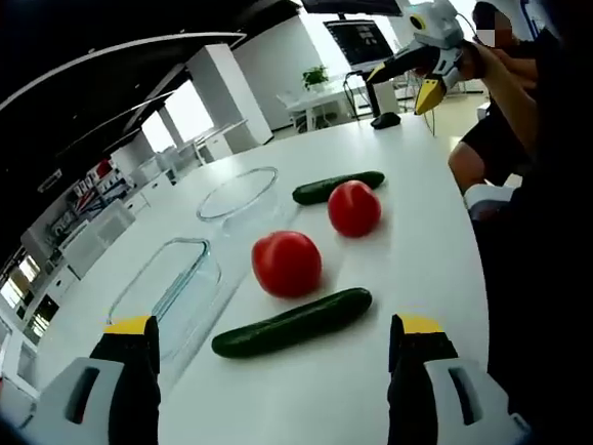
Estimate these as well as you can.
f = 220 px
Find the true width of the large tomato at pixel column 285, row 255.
About 6.9 cm
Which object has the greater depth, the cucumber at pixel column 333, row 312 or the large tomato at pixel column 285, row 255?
The large tomato
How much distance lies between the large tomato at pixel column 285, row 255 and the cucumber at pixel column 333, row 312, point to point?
About 6.9 cm
